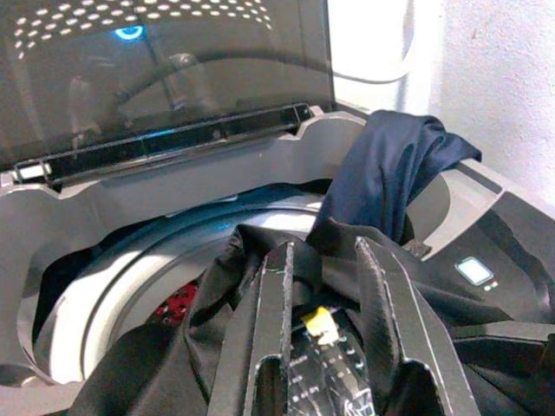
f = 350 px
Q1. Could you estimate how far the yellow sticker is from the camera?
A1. From the lens, the yellow sticker is about 20.6 centimetres away.

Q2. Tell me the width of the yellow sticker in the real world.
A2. The real width of the yellow sticker is roughly 1.6 centimetres.

